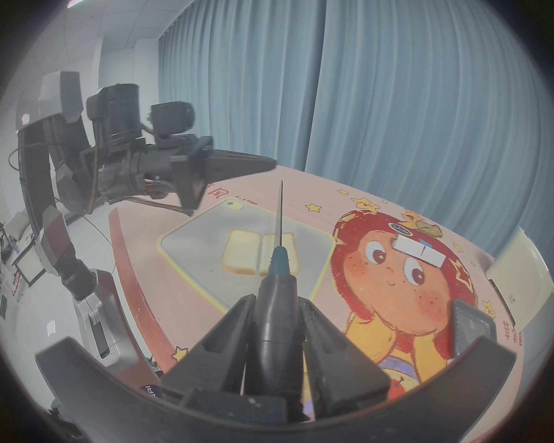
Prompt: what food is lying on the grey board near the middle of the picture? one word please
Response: bread

Prompt: distance between the spot at (345, 298) and the toasted bread slice at (242, 260) (inches)?
Response: About 5.6in.

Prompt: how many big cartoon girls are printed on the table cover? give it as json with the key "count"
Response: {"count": 1}

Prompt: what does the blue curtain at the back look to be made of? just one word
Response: fabric

